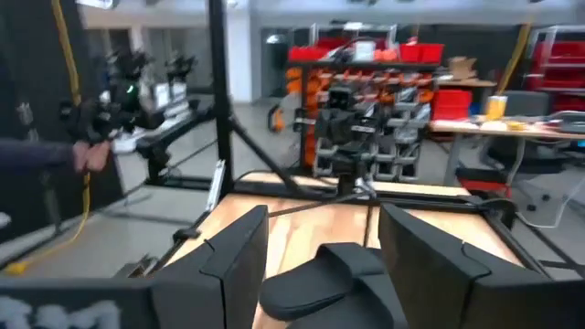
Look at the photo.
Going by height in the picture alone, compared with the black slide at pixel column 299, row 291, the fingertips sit higher.
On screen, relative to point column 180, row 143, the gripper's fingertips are lower.
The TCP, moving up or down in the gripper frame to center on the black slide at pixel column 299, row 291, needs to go 0.26 m down.
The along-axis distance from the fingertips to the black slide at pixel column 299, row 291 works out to 0.24 m.
